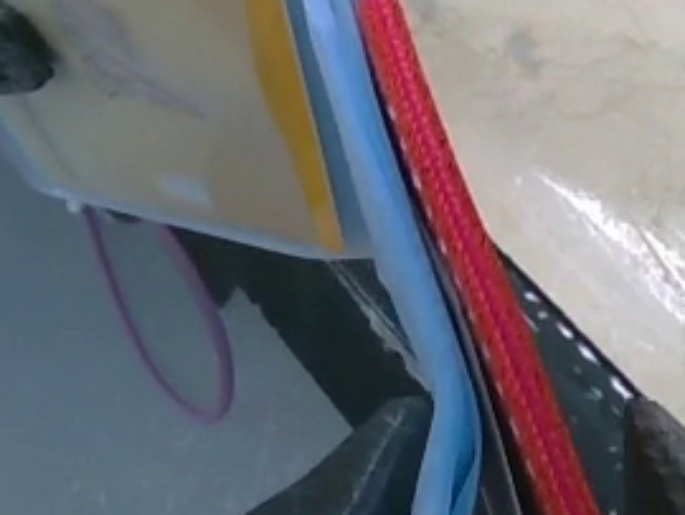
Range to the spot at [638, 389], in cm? Maybe 37.8 centimeters.
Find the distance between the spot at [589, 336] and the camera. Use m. Around 0.393 meters.
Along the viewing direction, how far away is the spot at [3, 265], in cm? The depth is 65.4 centimeters.
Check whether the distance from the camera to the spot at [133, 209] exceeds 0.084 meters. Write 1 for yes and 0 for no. 1
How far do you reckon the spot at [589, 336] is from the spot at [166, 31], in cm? Roughly 29.6 centimeters in a straight line.
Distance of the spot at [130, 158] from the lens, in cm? Close to 16.3 centimeters.
